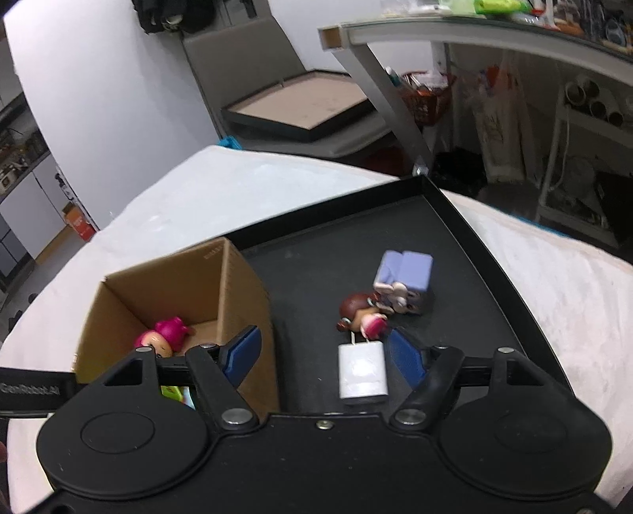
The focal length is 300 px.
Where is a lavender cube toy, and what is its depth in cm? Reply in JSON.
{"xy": [403, 277], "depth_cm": 23.1}
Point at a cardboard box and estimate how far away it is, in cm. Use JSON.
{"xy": [205, 284], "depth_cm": 24.6}
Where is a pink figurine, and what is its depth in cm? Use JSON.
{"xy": [168, 334], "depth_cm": 24.7}
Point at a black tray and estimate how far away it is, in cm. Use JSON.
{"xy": [317, 254], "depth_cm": 32.1}
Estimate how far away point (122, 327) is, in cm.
23.4
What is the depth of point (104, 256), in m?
0.468
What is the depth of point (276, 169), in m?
0.490
